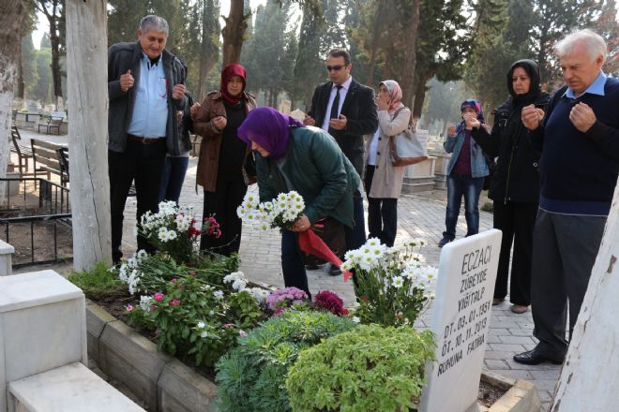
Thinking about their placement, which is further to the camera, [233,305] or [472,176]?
[472,176]

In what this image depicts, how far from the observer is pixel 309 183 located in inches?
133

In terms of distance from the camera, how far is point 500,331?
4070 millimetres

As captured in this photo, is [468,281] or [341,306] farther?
[341,306]

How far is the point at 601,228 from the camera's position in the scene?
3014 millimetres

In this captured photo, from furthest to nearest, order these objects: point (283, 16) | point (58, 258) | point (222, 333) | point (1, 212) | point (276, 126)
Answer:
1. point (283, 16)
2. point (1, 212)
3. point (58, 258)
4. point (276, 126)
5. point (222, 333)

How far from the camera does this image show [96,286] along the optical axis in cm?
353

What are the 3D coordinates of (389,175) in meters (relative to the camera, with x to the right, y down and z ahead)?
(0.86, -0.33, 5.53)

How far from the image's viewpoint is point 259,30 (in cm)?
5531

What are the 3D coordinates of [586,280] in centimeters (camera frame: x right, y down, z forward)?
(164, 44, 304)

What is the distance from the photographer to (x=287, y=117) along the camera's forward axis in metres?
3.34

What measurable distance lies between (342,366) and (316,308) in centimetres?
115

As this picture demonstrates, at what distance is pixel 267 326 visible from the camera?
2.29m

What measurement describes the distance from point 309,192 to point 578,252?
1685mm

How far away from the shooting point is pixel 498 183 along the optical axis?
4.20 meters

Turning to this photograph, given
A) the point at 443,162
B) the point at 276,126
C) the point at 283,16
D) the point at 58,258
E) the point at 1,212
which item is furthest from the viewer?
the point at 283,16

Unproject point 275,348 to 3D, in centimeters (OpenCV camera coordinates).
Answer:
(-14, 59, 211)

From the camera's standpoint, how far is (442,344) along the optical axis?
209 cm

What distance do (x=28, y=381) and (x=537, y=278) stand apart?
3.00 metres

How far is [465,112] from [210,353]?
3.97 m

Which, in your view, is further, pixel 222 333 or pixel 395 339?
pixel 222 333

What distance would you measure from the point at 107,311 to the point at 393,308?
1.92 m

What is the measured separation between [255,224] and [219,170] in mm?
2556
